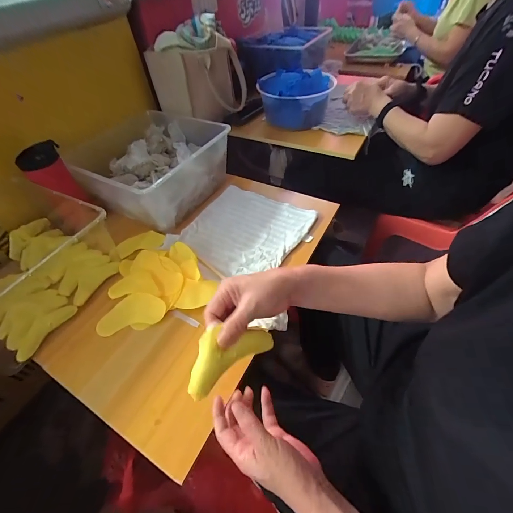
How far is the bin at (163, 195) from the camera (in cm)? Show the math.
Opposite edges: (62, 158), (227, 158)
Physical size: about 41.2 cm
Size in pixels = 227 - 62 = 165 px
Focal length: about 270 px
Depth = focal length * physical size / size in pixels = 270 * 41.2 / 165 = 67.4 cm
